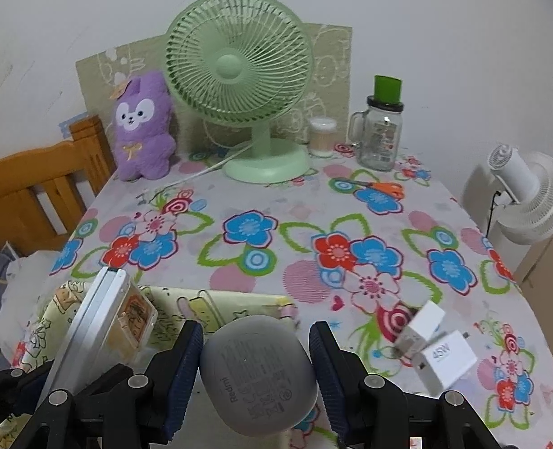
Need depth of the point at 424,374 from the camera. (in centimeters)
20.8

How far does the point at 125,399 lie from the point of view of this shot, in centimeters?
5.9

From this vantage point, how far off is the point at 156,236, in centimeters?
38.0

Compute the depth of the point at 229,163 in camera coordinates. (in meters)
0.515

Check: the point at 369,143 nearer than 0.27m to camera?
No

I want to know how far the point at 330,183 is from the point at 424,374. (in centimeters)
35.1

